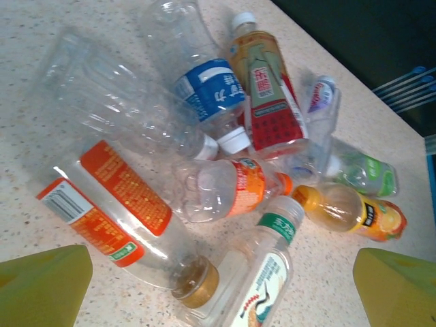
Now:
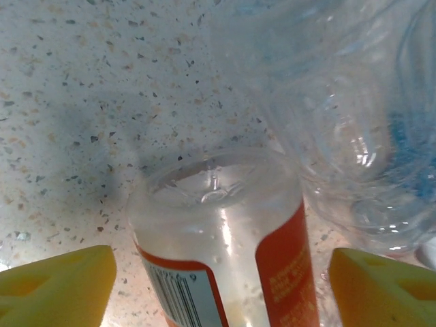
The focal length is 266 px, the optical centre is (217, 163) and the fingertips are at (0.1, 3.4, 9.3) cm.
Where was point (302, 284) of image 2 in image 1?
[119, 173]
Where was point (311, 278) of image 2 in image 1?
[129, 172]
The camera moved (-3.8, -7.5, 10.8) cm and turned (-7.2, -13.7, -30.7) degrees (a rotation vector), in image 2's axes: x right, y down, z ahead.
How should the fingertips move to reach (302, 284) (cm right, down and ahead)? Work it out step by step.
In image 1: (119, 173)
Lens distortion: small
Corrected for the turn = (119, 173) rotated by (7.2, 13.7, 30.7) degrees = (200, 108)
Shift in y = 108 - 284 = -176 px
Pixels from centre = 108 - 163 = -55 px
Depth = (focal length · move down - pixels from centre · move ahead) / shift = (266 · (-7.5) - (-55) · 10.8) / (-176) = (-1995 - (-594)) / (-176) = -1401 / (-176) = 8.0 cm
Right of the camera = (x - centre x) · depth / focal length = (302 - 217) · 8.0 / 266 = 2.6 cm
Down from the camera = (y - centre y) · depth / focal length = (284 - 163) · 8.0 / 266 = 3.6 cm
From the fingertips = (right, down, depth) - fingertips = (2.6, 3.6, 8.0) - (0.1, 3.4, 9.3) = (2.5, 0.2, -1.3) cm
Between the fingers? maybe
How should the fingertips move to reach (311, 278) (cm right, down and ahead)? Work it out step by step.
In image 1: (129, 172)
Lens distortion: small
Corrected for the turn = (129, 172) rotated by (7.2, 13.7, 30.7) degrees = (208, 112)
Shift in y = 112 - 278 = -166 px
Pixels from centre = 112 - 163 = -51 px
Depth = (focal length · move down - pixels from centre · move ahead) / shift = (266 · (-7.5) - (-51) · 10.8) / (-166) = (-1995 - (-550.8)) / (-166) = -1444.2 / (-166) = 8.7 cm
Right of the camera = (x - centre x) · depth / focal length = (311 - 217) · 8.7 / 266 = 3.1 cm
Down from the camera = (y - centre y) · depth / focal length = (278 - 163) · 8.7 / 266 = 3.8 cm
From the fingertips = (right, down, depth) - fingertips = (3.1, 3.8, 8.7) - (0.1, 3.4, 9.3) = (3.0, 0.4, -0.6) cm
Between the fingers? maybe
